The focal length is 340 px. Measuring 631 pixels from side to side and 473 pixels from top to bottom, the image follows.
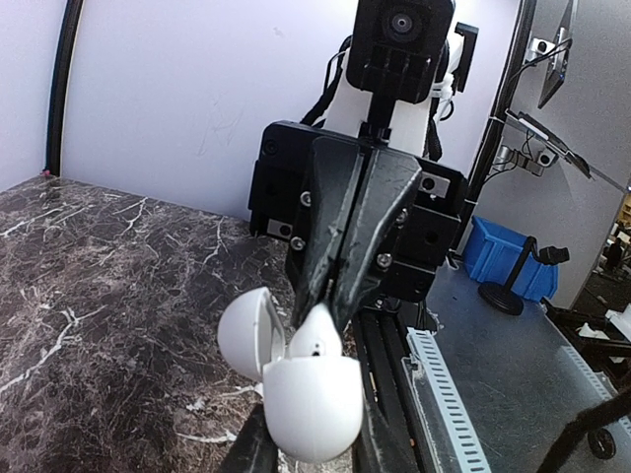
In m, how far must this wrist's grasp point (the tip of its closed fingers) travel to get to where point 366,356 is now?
0.33

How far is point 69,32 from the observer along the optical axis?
549 millimetres

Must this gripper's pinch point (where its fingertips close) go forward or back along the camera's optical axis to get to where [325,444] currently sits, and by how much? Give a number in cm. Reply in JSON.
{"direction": "back", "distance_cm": 2.8}

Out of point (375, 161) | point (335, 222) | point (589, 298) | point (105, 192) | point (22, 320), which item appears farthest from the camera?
point (589, 298)

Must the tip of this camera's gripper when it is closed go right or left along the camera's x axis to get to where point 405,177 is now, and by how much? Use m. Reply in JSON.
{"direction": "right", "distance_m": 0.034}

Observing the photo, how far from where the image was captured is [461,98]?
2.120 ft

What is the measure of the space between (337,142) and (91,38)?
80.8 cm

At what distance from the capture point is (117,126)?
2.209ft

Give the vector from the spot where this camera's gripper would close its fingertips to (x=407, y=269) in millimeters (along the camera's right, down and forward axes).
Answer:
(45, -39, 64)

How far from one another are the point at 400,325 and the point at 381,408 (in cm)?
16.9

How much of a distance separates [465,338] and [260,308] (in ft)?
1.61

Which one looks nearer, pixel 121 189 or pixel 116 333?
pixel 116 333

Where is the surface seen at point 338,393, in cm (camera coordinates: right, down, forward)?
(0.7, 3.4, 6.8)

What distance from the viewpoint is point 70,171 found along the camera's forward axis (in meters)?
0.71

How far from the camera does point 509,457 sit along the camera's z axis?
27.1cm

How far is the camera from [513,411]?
13.37 inches

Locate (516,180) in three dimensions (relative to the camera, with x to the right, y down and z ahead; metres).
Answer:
(0.618, -0.169, 0.862)

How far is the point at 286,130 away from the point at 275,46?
0.58 m

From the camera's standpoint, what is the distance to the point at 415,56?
0.11 metres

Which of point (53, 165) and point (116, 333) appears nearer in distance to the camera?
point (116, 333)

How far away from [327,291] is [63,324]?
0.35 m

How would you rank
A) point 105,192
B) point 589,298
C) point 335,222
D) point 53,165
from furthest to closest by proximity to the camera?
point 589,298, point 53,165, point 105,192, point 335,222

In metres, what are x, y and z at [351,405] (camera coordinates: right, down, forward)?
(0.010, 0.037, 0.069)

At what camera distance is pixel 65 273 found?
36.6cm

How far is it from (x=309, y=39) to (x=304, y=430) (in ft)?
2.29

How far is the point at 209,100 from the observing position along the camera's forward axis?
2.155 ft

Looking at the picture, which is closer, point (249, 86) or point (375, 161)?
point (375, 161)
